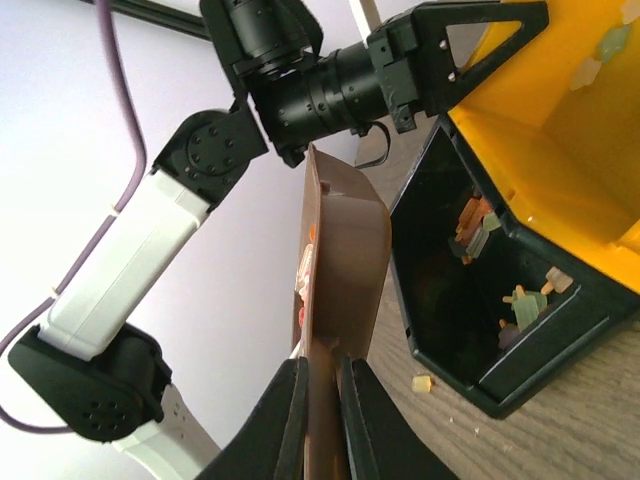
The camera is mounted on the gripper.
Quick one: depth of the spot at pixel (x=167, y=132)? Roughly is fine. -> 0.76m
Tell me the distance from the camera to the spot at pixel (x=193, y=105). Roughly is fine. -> 0.77m
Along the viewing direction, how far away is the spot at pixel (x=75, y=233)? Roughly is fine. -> 0.72m
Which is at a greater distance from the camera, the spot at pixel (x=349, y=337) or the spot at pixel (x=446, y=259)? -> the spot at pixel (x=446, y=259)
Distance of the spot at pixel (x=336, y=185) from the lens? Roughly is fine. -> 0.11m
